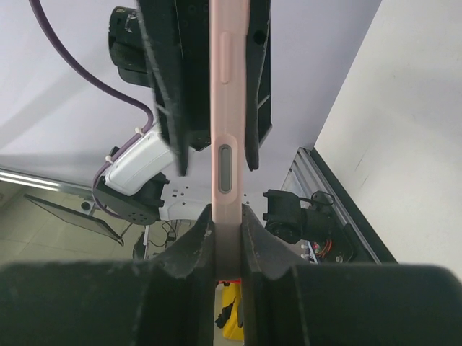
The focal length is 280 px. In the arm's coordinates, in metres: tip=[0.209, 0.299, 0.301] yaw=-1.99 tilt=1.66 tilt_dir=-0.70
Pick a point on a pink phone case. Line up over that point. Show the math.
Pink phone case: at (228, 14)
Going straight down, the gripper lands: right of the picture
Gap right in the picture: about 0.087 m, ignoring height (the point only appears left of the landing spot because of the viewpoint)
Gap up in the picture: about -0.003 m
Picture right, in the arm's axes = (cos(yaw), sin(yaw)) = (cos(-1.99), sin(-1.99)) = (-0.407, -0.913)
Picture up, in the arm's axes = (-sin(yaw), cos(yaw)) = (0.913, -0.407)
Move = gap right * picture right + gap up * picture up = 0.087 * (-0.407, -0.913) + (-0.003) * (0.913, -0.407) = (-0.038, -0.078) m
New position = tip + move = (0.209, 0.299) + (-0.038, -0.078) = (0.171, 0.221) m
Distance to move = sqrt((-0.038)^2 + (-0.078)^2) = 0.087 m
Lined up already (within 0.02 m)? 0.087 >= 0.02, so no
